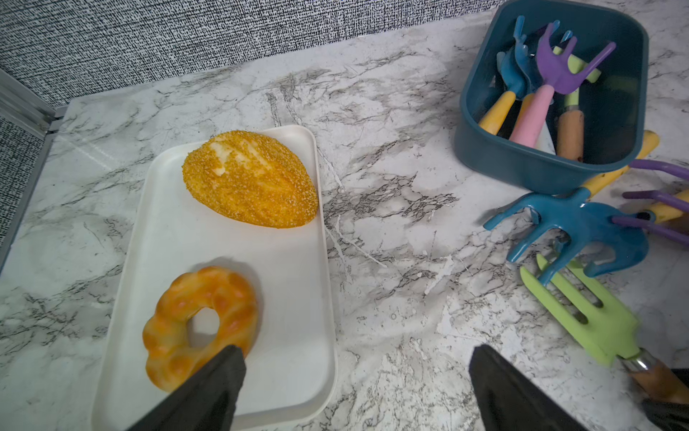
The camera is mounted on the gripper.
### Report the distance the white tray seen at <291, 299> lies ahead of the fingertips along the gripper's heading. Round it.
Approx. 12 cm.

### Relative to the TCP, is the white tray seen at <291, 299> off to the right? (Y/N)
N.

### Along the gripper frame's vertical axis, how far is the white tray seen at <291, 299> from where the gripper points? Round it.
Down: 9 cm.

